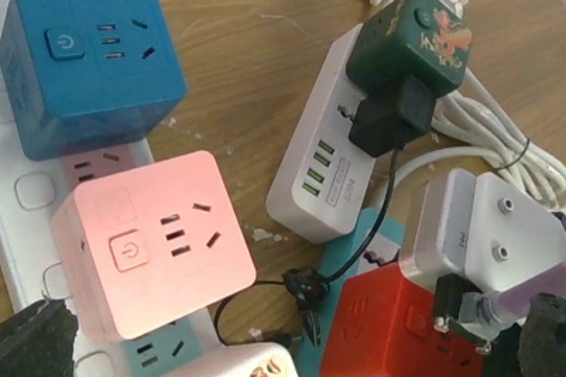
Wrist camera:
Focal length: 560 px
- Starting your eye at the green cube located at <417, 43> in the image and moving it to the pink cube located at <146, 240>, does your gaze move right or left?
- left
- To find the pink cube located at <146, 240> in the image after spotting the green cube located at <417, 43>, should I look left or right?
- left
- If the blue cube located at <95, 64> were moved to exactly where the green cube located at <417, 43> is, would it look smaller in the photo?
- yes
